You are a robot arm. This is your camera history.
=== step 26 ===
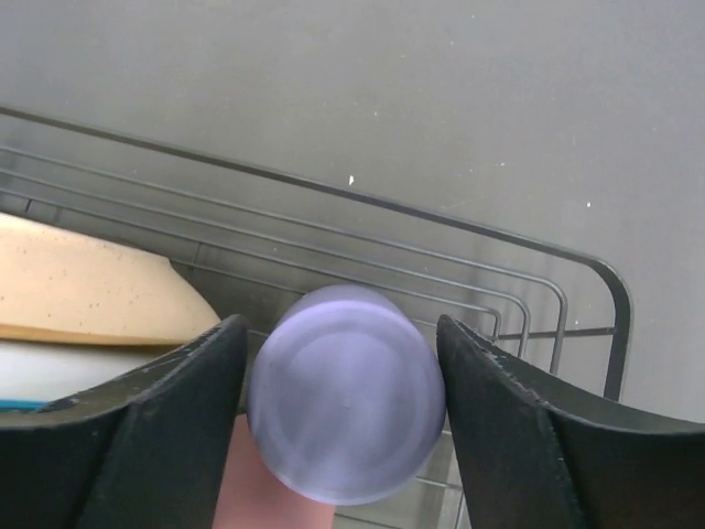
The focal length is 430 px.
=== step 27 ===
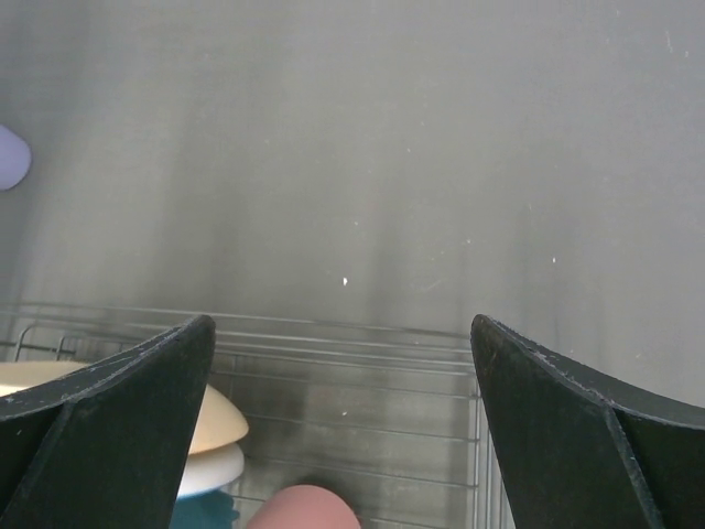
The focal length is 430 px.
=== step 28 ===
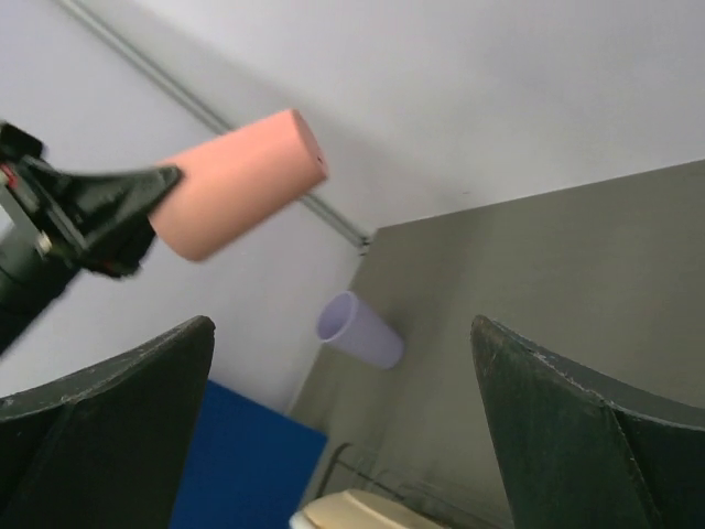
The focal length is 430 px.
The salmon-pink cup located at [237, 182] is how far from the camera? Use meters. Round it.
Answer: 0.32
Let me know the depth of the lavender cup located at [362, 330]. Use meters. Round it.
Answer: 0.63
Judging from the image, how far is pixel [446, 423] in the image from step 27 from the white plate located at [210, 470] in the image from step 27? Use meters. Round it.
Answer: 0.18
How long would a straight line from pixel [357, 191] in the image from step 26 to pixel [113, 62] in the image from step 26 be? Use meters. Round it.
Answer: 0.19
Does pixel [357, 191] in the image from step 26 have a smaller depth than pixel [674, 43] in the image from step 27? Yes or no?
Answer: yes
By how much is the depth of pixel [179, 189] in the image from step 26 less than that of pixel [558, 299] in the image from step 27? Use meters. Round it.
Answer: 0.04
